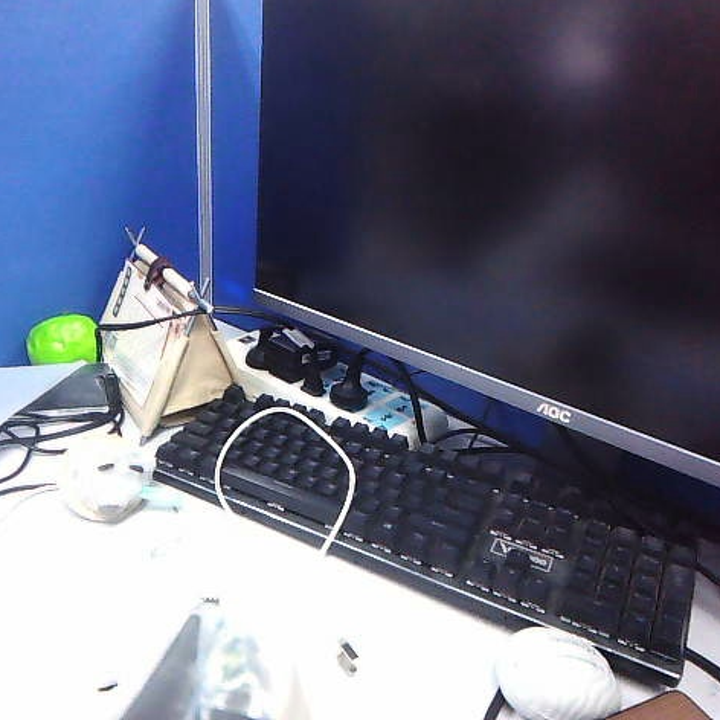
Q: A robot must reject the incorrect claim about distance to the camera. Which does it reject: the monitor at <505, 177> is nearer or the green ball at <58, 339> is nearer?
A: the green ball is nearer
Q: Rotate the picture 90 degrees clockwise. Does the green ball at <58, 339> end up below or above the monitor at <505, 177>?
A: above
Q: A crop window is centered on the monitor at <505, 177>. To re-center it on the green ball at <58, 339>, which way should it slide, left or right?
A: left
